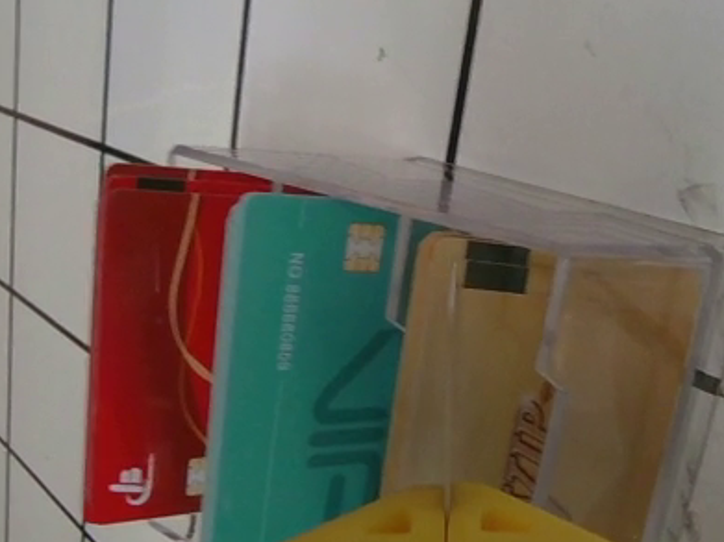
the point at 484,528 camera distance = 7.9 cm
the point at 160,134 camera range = 30.3 cm
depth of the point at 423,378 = 14.2 cm
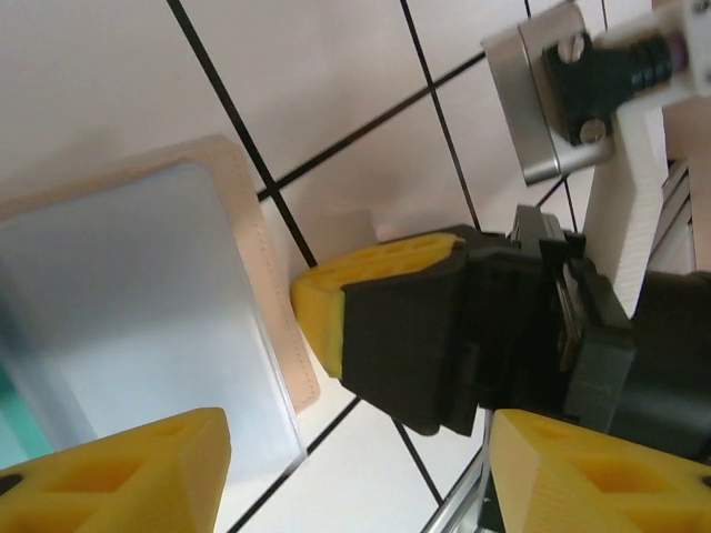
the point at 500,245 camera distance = 13.4 cm
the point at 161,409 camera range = 13.7 cm
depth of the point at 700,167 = 44.4 cm
